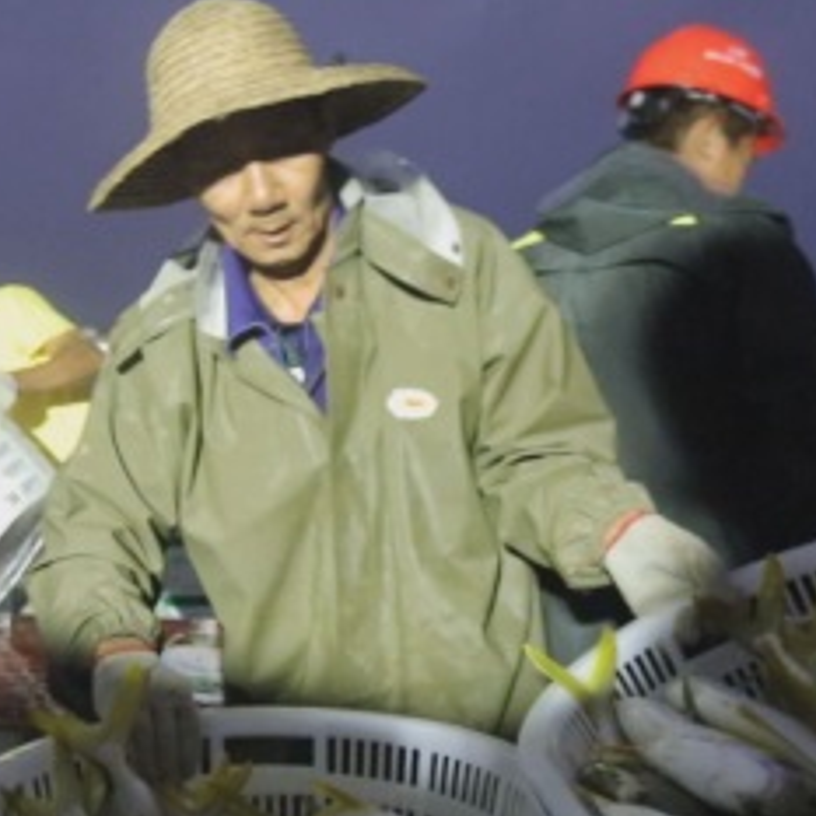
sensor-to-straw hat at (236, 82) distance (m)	1.7
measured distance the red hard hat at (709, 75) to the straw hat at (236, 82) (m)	0.9
